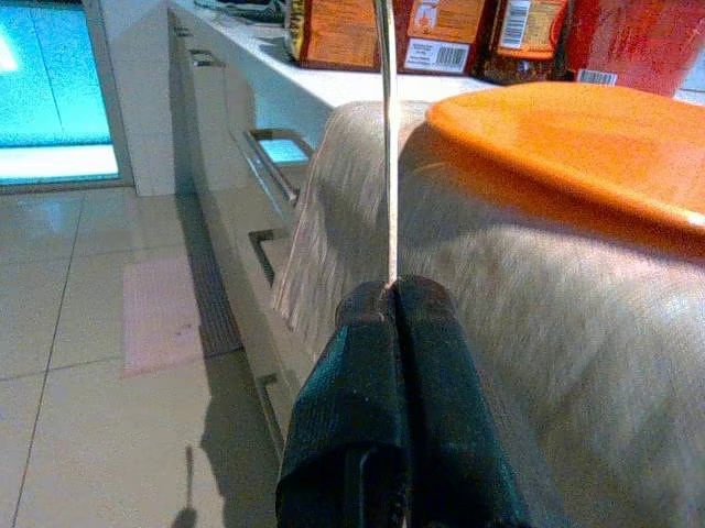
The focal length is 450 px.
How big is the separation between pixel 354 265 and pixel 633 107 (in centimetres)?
20.8

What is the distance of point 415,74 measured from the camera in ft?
1.368

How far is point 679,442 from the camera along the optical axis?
0.310 ft

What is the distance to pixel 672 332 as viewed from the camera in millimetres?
103

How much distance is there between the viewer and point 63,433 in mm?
870

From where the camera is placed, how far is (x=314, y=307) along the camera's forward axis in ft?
0.896

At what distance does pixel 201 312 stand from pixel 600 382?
1.200m

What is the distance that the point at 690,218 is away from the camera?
0.404 ft

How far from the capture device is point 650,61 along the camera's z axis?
0.370m

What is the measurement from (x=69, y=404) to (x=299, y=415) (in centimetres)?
108.3

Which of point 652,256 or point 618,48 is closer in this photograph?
point 652,256

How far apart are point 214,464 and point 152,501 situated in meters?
0.117

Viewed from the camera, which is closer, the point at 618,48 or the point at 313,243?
the point at 313,243

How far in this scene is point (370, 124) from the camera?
0.240m

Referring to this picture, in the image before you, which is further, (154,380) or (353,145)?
(154,380)

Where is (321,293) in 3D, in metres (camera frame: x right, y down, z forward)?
(-0.021, 0.019, 0.267)

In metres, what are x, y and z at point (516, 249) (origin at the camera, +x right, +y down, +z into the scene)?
(0.051, -0.004, 0.141)
